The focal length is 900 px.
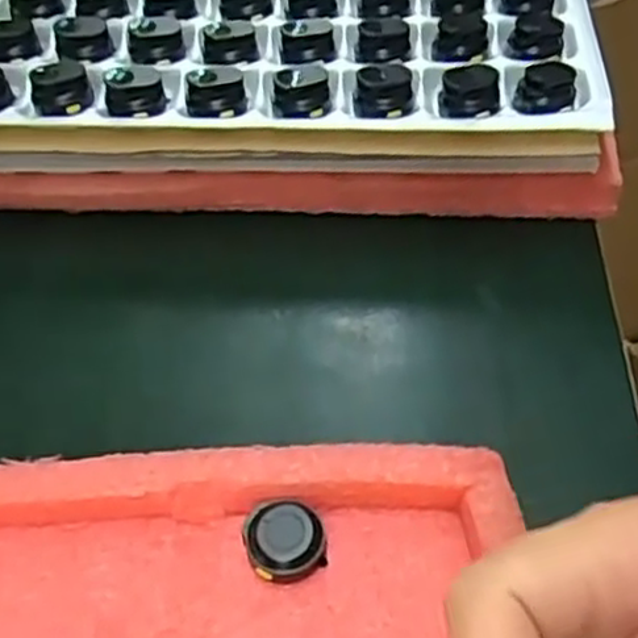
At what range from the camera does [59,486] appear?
35.3 cm

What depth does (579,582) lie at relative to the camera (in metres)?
0.188

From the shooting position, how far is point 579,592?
188 mm

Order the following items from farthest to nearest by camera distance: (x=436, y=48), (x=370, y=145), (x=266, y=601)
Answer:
1. (x=436, y=48)
2. (x=370, y=145)
3. (x=266, y=601)

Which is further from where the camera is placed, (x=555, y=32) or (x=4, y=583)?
(x=555, y=32)

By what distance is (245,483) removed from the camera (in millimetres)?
352

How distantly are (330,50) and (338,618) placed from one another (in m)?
0.293

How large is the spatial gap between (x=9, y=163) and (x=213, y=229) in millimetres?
113

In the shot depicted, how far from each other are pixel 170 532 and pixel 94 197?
0.683ft

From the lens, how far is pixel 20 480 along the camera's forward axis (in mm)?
356

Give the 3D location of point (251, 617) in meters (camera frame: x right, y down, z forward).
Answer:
(-0.024, 0.108, 0.336)

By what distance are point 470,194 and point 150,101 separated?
0.570 ft

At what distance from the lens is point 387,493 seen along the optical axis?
353 mm

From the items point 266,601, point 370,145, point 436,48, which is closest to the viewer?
point 266,601

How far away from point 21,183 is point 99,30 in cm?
9.5

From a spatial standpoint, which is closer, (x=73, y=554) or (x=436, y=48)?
(x=73, y=554)

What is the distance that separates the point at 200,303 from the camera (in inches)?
18.85

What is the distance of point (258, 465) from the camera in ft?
1.168

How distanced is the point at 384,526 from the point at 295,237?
0.623ft

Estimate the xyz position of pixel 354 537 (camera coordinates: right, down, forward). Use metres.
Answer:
(0.014, 0.084, 0.354)

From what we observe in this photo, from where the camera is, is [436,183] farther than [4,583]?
Yes

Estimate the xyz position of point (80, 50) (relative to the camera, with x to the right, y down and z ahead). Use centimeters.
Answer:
(-13.1, -14.7, 48.3)

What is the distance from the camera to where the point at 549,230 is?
479mm
